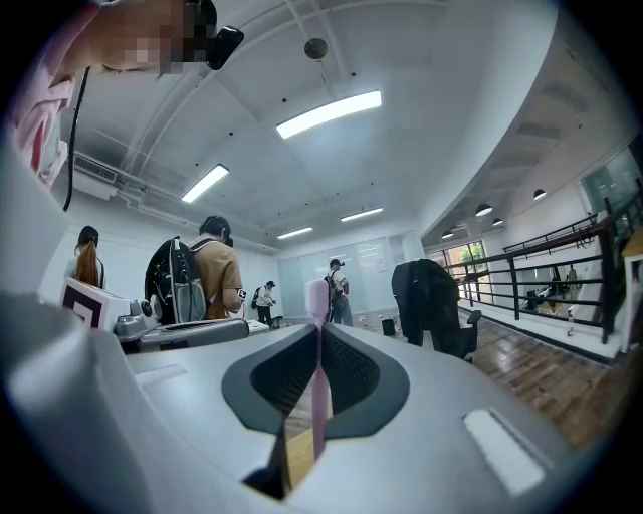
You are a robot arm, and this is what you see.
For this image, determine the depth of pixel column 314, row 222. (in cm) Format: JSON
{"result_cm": 560.1}
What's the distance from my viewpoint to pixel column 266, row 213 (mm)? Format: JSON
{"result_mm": 4613}
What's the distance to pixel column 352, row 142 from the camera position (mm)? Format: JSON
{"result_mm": 2510}
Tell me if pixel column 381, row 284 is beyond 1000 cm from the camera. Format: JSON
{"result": false}
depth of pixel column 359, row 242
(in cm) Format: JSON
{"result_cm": 493.4}
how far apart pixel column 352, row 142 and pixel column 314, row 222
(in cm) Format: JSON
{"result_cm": 335.2}
